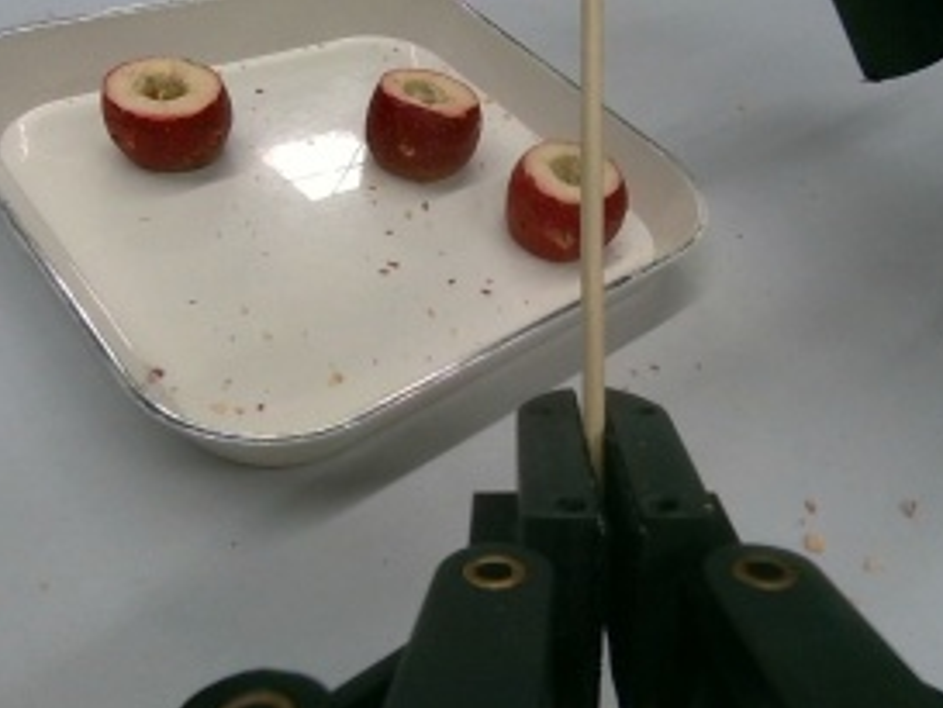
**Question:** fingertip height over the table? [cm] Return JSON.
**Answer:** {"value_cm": 3.8}

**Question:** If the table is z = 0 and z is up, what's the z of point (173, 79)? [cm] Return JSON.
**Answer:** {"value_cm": 2.0}

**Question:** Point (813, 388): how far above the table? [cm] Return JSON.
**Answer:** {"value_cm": 0.0}

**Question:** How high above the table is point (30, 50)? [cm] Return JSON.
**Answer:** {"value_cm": 1.5}

